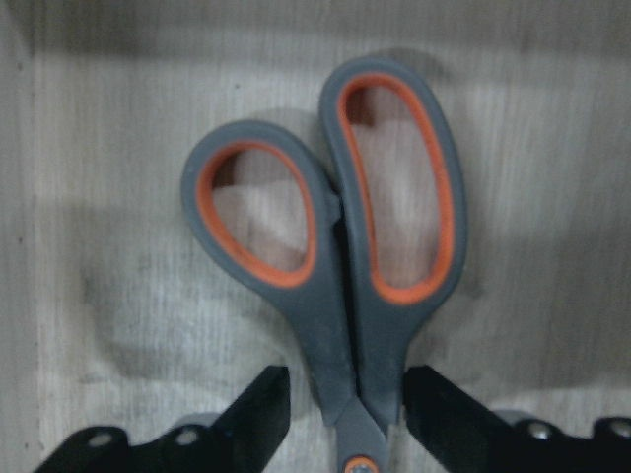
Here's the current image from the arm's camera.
Please give distance of the surface at x=477, y=343 from the surface at x=426, y=246. Give it in mm. Leave out the unit. 37
Please give distance of the surface at x=577, y=330 from the surface at x=537, y=47. Give it in mm. Leave out the unit. 90
Please give distance of the surface at x=8, y=50 from the surface at x=333, y=342. Give it in mm. Leave out the unit. 119
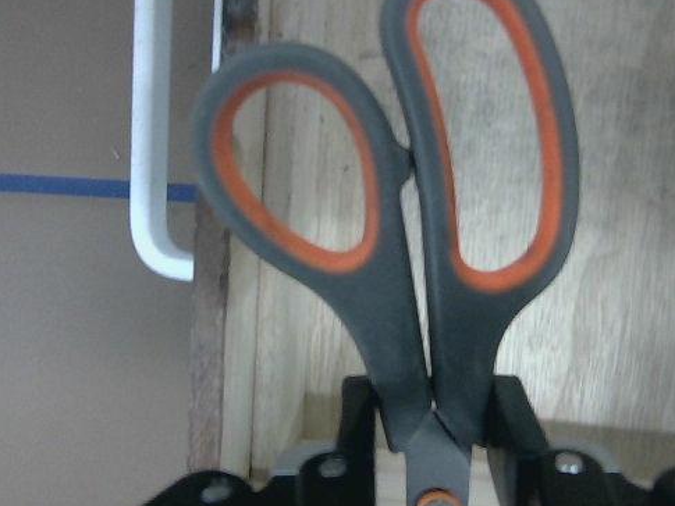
Please give distance of the surface at x=391, y=288 from the surface at x=567, y=168. Give it in mm. Leave out the unit. 57
Please give distance of the surface at x=272, y=20 from the surface at x=496, y=192. Give it in mm. Leave out the unit. 103
Please give distance of the surface at x=114, y=88 from the surface at x=28, y=128. Give it in mm. Leave out the unit. 53
